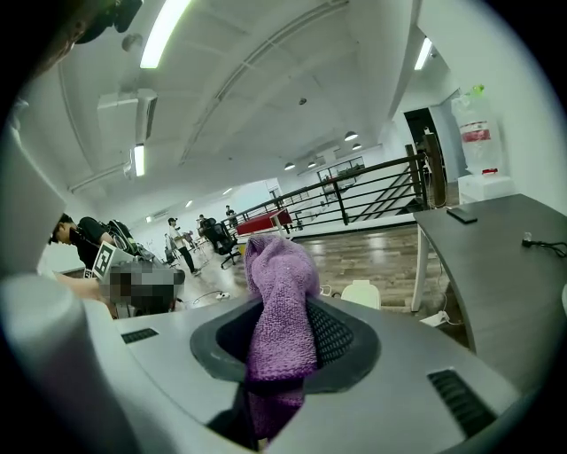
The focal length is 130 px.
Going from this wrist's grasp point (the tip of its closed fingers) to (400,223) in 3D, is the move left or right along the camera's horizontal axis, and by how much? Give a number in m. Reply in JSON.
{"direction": "right", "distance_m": 1.826}

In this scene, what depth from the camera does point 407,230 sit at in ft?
5.18

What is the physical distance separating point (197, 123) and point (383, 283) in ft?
14.32

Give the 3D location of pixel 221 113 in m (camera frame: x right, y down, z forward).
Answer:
(-1.483, -2.681, 2.338)

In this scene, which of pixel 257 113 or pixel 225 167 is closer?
pixel 257 113

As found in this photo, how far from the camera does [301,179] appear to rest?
18.160 feet

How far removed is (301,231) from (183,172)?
13.685 feet

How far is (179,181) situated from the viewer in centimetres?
353.6

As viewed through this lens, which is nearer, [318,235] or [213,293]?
[213,293]

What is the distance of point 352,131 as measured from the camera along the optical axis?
4008 mm

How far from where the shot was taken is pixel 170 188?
3438mm

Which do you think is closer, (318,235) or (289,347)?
(289,347)

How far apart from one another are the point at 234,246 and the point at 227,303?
11.641ft

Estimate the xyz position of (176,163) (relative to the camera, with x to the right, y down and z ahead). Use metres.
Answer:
(-3.419, -2.048, 3.246)

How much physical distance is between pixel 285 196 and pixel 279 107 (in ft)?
8.37

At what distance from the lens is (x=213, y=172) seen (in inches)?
160.77

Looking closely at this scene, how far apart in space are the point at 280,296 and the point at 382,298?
129.1 cm

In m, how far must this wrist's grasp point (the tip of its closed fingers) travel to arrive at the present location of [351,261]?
1.73

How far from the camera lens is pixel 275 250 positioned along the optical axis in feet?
0.37

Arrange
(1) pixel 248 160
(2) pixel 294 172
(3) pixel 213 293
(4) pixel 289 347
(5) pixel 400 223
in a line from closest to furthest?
1. (4) pixel 289 347
2. (5) pixel 400 223
3. (3) pixel 213 293
4. (1) pixel 248 160
5. (2) pixel 294 172

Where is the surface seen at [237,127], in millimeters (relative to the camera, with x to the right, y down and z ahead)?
(-1346, -2843, 3087)

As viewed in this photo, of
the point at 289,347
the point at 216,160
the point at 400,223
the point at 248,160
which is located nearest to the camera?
the point at 289,347

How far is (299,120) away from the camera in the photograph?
3.63 meters

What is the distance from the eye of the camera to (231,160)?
4.29 metres

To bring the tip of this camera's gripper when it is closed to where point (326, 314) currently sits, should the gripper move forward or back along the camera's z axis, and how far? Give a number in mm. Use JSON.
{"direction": "back", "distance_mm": 35}

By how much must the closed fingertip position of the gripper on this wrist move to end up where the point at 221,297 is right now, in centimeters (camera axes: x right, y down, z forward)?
(-96.0, 97.7, 166.9)

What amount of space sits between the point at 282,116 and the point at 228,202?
366.6 centimetres
